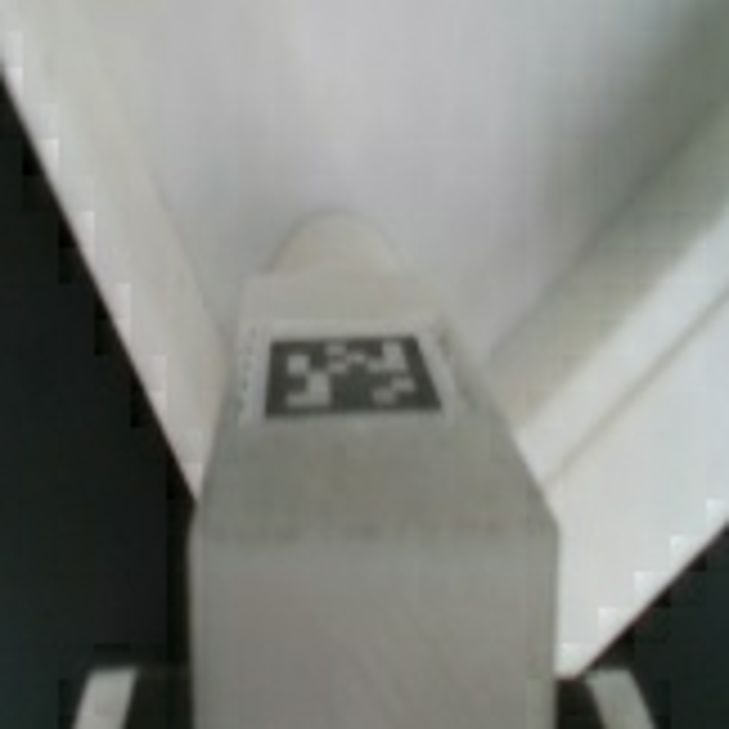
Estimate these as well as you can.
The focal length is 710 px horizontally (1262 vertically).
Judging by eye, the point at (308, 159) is 0.141 metres from the camera.
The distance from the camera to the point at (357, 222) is 0.143 metres.
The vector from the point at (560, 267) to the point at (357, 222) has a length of 0.041 metres.
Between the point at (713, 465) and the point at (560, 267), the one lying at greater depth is the point at (560, 267).
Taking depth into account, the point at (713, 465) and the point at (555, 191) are 0.040 metres apart.
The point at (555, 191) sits 0.143 metres from the camera.
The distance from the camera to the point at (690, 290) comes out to 0.121 metres.
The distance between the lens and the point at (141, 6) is 0.135 metres.
